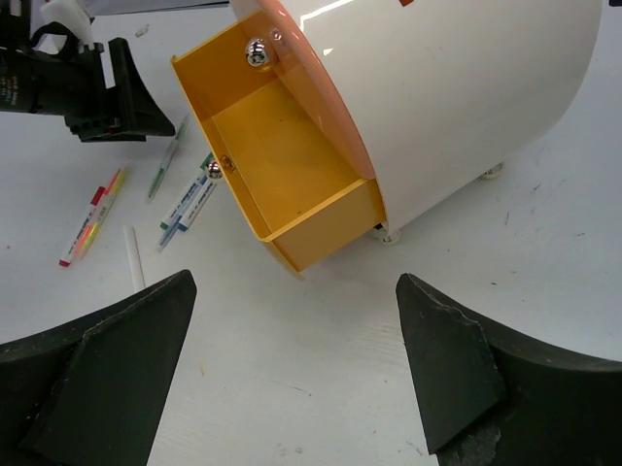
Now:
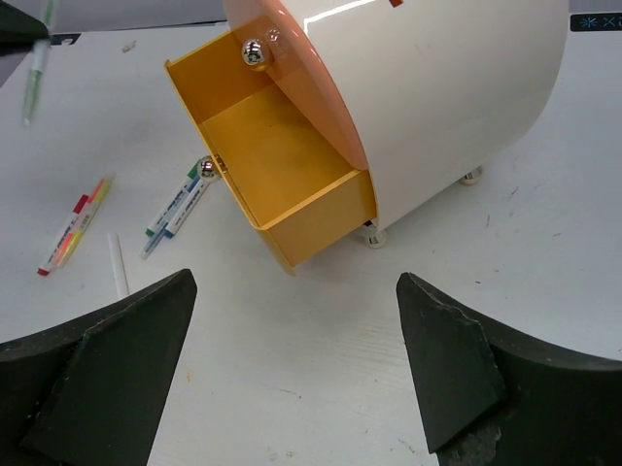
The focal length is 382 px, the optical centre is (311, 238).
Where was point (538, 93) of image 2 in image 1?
[565, 88]
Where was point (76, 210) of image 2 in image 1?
[93, 202]
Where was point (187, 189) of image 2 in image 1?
[199, 182]
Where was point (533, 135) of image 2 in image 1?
[560, 125]
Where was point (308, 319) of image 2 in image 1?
[319, 317]
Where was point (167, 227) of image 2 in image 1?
[181, 221]
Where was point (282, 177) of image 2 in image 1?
[291, 175]
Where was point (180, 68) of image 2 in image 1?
[186, 64]
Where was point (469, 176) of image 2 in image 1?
[489, 172]
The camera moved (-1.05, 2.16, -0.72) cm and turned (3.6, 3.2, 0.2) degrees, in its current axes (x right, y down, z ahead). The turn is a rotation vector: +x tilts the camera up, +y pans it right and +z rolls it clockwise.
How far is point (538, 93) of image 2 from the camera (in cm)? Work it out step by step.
Same point in image 1: (565, 88)
Lens distortion: small
Without the rotation = (565, 88) rotated by (-3.6, -3.2, -0.2) degrees = (530, 119)
Shift in y = 119 − 93 = 26 px
Pixels from centre = 119 − 238 = -119 px
Depth = (focal length × move down − pixels from centre × move ahead) / shift = (382 × 2.16 − (-119) × (-0.72)) / 26 = (825.12 − 85.68) / 26 = 739.44 / 26 = 28.4 cm
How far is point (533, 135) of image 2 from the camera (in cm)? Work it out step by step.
Same point in image 1: (560, 125)
Lens distortion: small
Without the rotation = (560, 125) rotated by (-3.6, -3.2, -0.2) degrees = (527, 153)
Shift in y = 153 − 135 = 18 px
Pixels from centre = 153 − 238 = -85 px
Depth = (focal length × move down − pixels from centre × move ahead) / shift = (382 × 2.16 − (-85) × (-0.72)) / 18 = (825.12 − 61.2) / 18 = 763.92 / 18 = 42.4 cm
